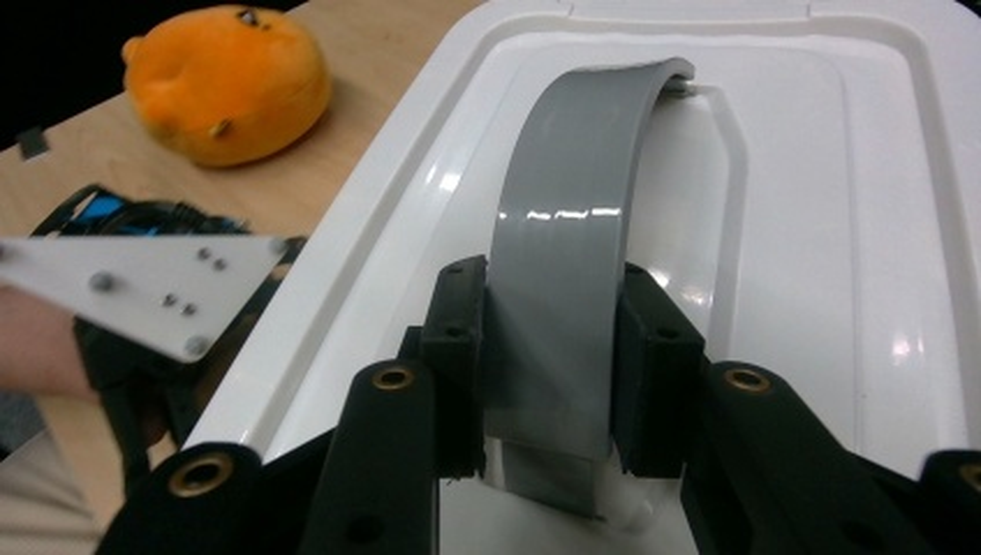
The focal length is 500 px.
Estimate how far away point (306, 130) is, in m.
0.41
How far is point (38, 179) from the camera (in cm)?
42.5
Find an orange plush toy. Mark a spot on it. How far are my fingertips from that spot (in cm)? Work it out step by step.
Where the fingertips would meet: pixel (529, 306), depth ≈ 11.2 cm
Orange plush toy: pixel (225, 82), depth ≈ 35.7 cm
Forward = object depth − fingertip depth = 35.7 − 11.2 = 24.5 cm
Right of the fingertips ≈ -19.8 cm
Down from the fingertips ≈ -14.6 cm
Total distance = √(forward² + right² + down²) = √(24.5² + (-19.8)² + (-14.6)²) = 34.7 cm
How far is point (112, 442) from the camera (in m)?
0.28
